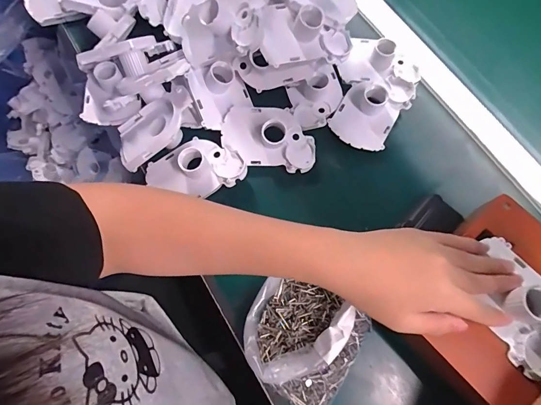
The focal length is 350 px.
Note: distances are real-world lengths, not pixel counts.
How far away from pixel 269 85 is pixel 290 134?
0.062 m

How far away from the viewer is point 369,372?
20.97 inches

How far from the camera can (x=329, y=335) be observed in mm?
309

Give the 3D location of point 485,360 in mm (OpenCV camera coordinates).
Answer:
(166, 122, 270)

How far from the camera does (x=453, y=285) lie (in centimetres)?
24.8

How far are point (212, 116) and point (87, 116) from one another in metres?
0.144

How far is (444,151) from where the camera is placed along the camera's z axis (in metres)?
0.406

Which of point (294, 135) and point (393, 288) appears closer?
point (393, 288)

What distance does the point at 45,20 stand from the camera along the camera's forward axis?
44.9 cm

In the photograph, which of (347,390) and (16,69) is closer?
(347,390)

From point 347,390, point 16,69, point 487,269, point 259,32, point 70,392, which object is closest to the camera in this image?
point 70,392

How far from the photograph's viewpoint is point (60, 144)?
0.756 metres

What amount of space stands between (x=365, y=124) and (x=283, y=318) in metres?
0.232

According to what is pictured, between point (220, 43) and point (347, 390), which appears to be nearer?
point (220, 43)

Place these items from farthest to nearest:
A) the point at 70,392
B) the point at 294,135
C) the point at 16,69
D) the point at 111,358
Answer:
the point at 16,69 > the point at 294,135 > the point at 111,358 > the point at 70,392

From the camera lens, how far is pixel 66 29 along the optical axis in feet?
1.566

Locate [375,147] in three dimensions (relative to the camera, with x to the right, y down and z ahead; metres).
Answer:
(0.118, -0.062, 0.395)

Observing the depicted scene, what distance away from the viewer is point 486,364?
0.269 m

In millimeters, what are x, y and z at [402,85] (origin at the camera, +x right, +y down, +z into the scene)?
(155, -138, 411)

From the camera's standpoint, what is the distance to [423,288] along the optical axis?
9.60 inches

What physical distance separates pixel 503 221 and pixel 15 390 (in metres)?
0.366

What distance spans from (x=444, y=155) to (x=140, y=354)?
14.60 inches

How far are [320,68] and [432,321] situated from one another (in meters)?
0.298
